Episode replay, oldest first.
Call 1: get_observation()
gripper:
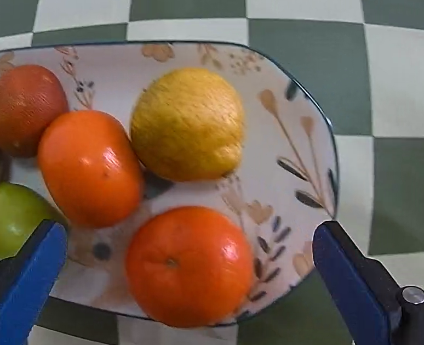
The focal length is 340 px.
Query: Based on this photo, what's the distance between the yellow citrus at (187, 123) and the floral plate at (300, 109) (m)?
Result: 0.063 meters
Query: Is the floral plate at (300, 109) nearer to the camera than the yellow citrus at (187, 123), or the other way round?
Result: the yellow citrus
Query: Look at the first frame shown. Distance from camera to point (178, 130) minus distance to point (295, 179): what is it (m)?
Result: -0.039 meters
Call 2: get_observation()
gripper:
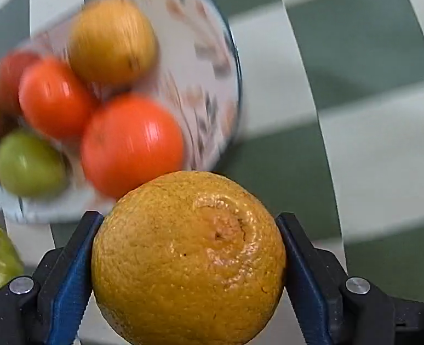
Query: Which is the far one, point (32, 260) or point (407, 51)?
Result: point (32, 260)
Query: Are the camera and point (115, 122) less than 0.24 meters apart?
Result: yes
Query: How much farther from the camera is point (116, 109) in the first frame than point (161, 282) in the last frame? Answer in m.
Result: 0.112 meters
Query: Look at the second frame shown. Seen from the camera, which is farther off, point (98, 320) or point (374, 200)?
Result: point (98, 320)
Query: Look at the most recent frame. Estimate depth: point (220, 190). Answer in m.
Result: 0.096 meters
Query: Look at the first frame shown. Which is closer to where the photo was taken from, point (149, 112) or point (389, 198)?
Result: point (149, 112)
